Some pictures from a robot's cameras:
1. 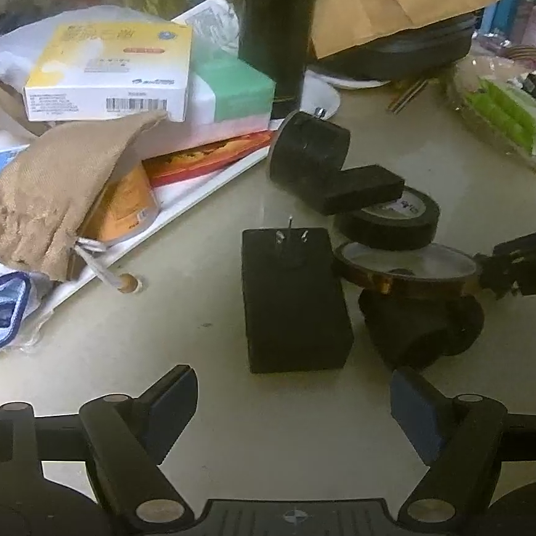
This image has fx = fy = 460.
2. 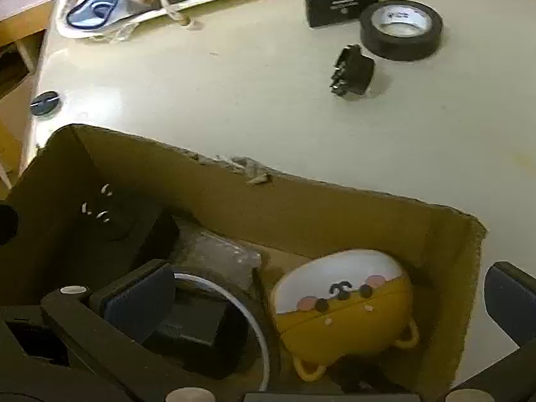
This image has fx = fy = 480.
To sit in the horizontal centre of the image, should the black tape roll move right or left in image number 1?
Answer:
left
